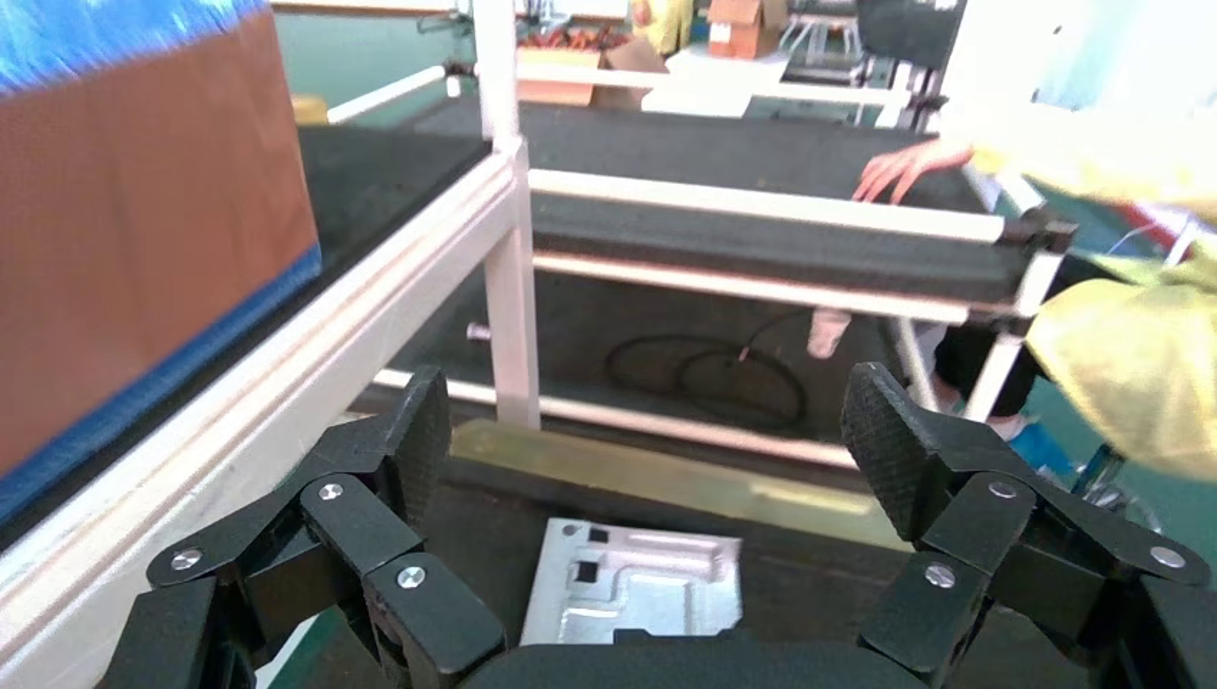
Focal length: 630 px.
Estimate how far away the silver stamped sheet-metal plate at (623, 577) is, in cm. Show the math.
Physical size ≈ 12.0 cm
Edge pixels: (534, 581), (738, 581)
Apparent size = 738 - 534 = 204 px
Depth = focal length * physical size / apparent size = 630 * 12.0 / 204 = 37.1 cm
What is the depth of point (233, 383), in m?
0.207
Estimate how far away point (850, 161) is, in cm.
113.2
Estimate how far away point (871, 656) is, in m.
0.069
